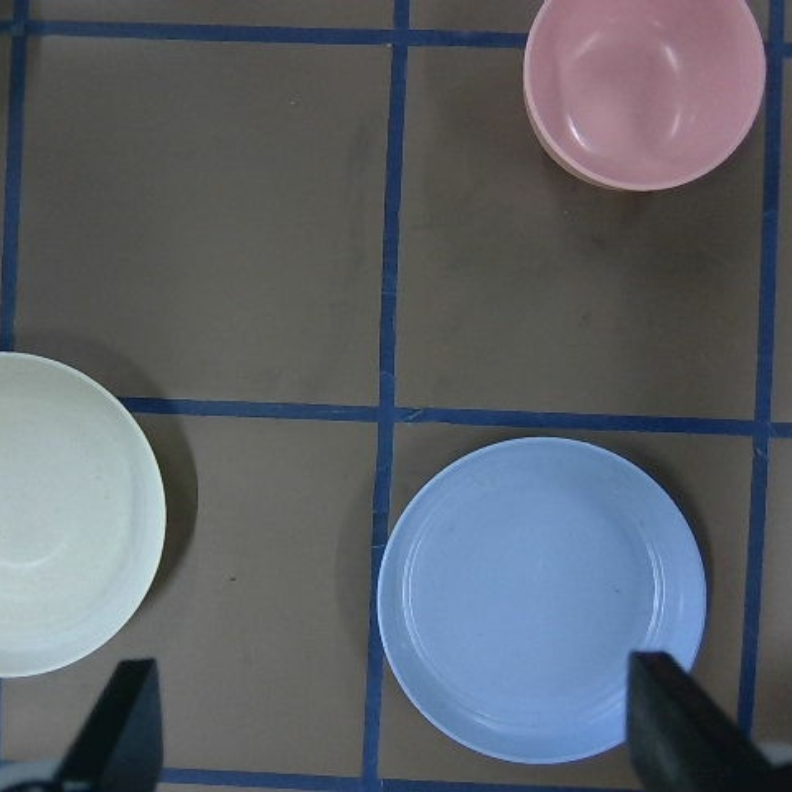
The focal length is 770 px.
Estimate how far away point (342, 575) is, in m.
0.496
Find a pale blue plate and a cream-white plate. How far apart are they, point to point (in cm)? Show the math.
Pale blue plate: pixel (543, 598), depth ~ 48.9 cm
Cream-white plate: pixel (2, 513), depth ~ 49.4 cm
Offset across the image ~ 35.1 cm
Depth offset = 49.4 - 48.9 = 0.5 cm
Distance = sqrt(offset across the image**2 + depth offset**2) = sqrt(35.1**2 + 0.5**2) = 35.1 cm
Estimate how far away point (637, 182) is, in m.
0.464
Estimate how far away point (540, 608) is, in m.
0.489
